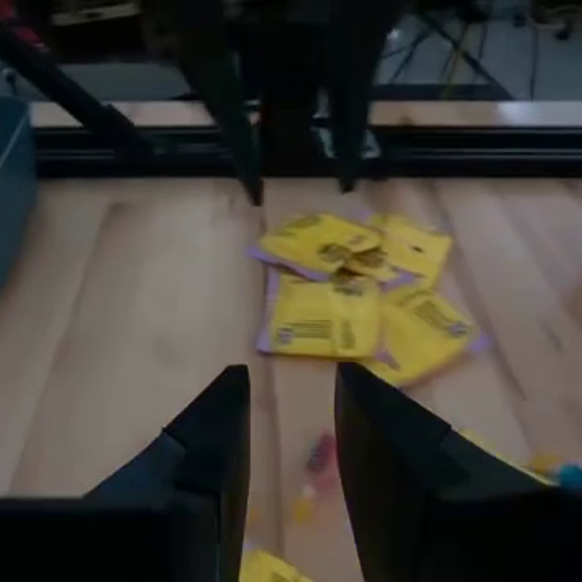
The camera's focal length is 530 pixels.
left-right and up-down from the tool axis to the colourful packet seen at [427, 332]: 11 cm to the right, 8 cm down.
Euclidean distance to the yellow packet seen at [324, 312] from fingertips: 24 cm.
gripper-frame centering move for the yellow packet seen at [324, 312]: 5 cm to the right, 8 cm down.
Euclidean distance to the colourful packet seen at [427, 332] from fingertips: 25 cm.
